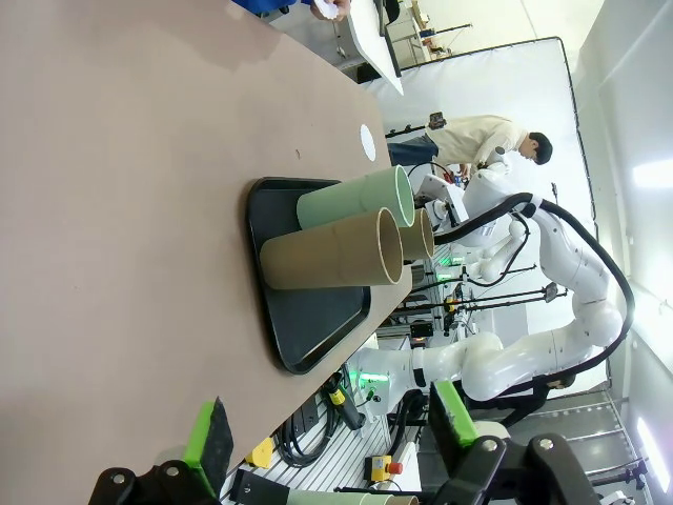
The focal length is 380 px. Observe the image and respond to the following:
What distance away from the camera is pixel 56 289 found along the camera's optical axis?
0.224 meters

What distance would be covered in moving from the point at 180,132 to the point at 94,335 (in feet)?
0.722

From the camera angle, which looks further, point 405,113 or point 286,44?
point 405,113

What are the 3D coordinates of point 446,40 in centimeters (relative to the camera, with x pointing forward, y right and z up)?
(318.8, 113.6, 214.8)

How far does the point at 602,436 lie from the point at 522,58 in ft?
11.068

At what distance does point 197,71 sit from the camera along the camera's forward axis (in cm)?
38.8

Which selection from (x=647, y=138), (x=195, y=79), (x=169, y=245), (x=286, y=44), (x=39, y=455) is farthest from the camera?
(x=647, y=138)

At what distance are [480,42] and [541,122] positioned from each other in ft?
4.583

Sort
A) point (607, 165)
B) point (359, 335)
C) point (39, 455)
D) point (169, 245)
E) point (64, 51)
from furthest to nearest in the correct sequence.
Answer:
1. point (607, 165)
2. point (359, 335)
3. point (169, 245)
4. point (64, 51)
5. point (39, 455)

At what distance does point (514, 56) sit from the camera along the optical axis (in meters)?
2.156

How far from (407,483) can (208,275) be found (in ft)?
3.520

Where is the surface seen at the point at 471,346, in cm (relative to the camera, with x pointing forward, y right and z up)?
(91.0, 36.0, -21.8)

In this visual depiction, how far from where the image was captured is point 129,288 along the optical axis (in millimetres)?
288

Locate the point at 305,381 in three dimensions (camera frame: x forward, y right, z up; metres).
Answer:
(0.520, -0.035, -0.170)

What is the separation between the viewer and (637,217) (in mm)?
2586

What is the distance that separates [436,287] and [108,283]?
2186 mm

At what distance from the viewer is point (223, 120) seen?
1.401 ft

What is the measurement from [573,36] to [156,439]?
444.2 cm

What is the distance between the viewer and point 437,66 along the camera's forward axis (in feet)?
7.670

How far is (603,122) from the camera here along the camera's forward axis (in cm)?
283.0

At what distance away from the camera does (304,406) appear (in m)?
0.733

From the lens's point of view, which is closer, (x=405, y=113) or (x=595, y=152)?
(x=405, y=113)

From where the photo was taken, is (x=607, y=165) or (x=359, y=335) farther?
(x=607, y=165)
